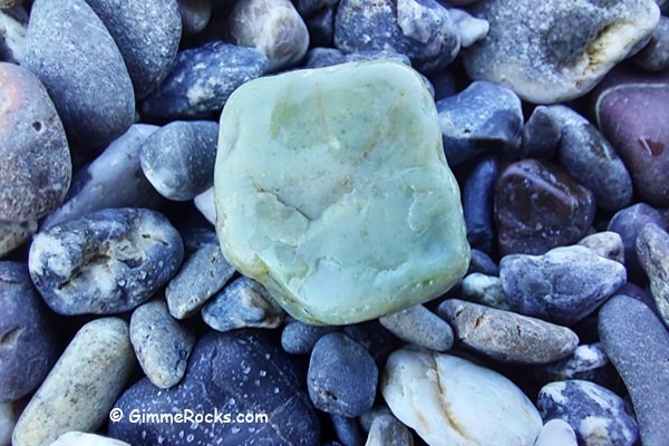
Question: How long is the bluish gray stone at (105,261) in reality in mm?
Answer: Approx. 38mm.

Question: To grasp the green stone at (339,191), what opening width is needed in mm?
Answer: Approx. 61mm.

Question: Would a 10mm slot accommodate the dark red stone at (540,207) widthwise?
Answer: No.

